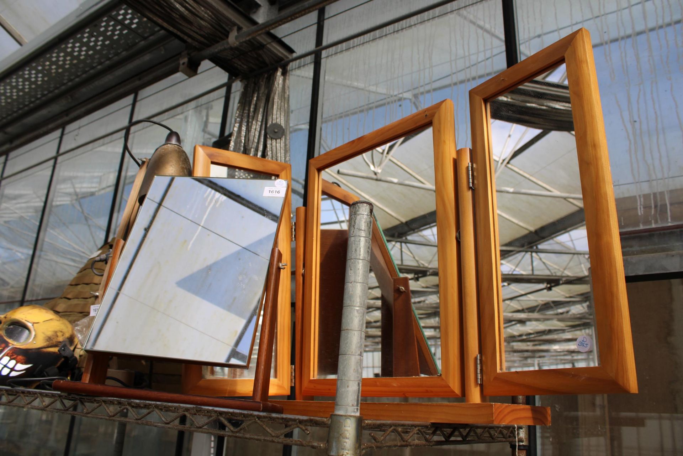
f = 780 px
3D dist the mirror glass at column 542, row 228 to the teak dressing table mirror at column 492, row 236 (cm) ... 7.9
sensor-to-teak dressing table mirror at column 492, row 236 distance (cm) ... 111.4
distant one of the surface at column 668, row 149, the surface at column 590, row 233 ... surface at column 668, row 149
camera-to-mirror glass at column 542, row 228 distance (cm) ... 113.2
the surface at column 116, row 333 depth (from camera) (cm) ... 117.2
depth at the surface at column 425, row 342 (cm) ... 125.3
